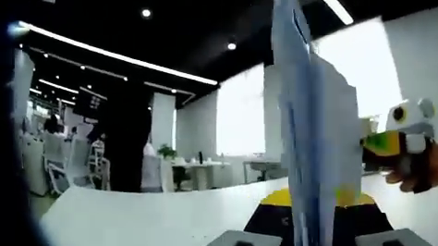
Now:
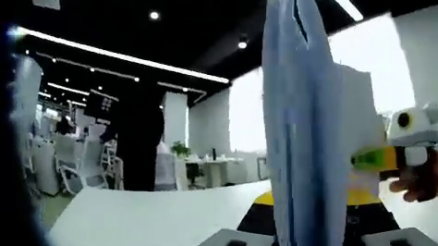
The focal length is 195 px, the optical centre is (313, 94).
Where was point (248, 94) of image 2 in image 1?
[236, 97]
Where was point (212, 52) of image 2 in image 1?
[202, 53]
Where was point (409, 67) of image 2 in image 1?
[398, 71]
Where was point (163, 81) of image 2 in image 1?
[151, 82]
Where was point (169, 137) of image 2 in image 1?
[156, 139]
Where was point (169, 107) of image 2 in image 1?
[157, 109]
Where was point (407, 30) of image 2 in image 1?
[398, 34]
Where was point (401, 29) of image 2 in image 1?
[391, 33]
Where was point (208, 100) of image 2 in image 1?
[196, 102]
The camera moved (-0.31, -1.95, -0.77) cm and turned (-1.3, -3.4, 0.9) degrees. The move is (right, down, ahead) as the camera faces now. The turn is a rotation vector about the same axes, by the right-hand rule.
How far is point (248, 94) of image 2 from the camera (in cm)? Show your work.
Match in image 1: (236, 97)
Lens distortion: too large to triangulate
Depth ~ 433.5 cm
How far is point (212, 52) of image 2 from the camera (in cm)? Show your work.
Match in image 1: (202, 53)
Lens distortion: too large to triangulate
Depth ~ 360.9 cm
